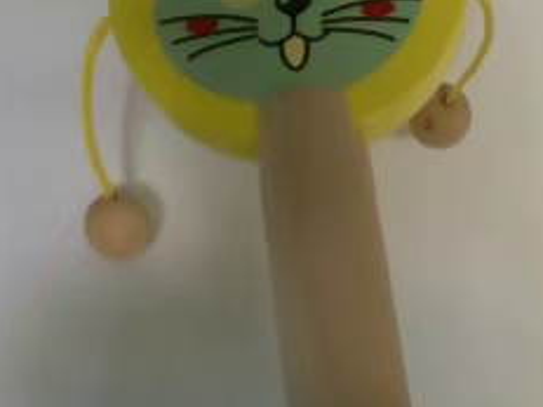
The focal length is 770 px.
What distance separates the point at column 363, row 48 from the wooden handle seen at column 342, row 314 (centimetres)?
4.0 cm
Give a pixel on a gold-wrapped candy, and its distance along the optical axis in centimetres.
I don't see any gold-wrapped candy in this image.
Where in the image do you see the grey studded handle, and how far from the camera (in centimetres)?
I'd need a view that shows the grey studded handle, and this one doesn't.
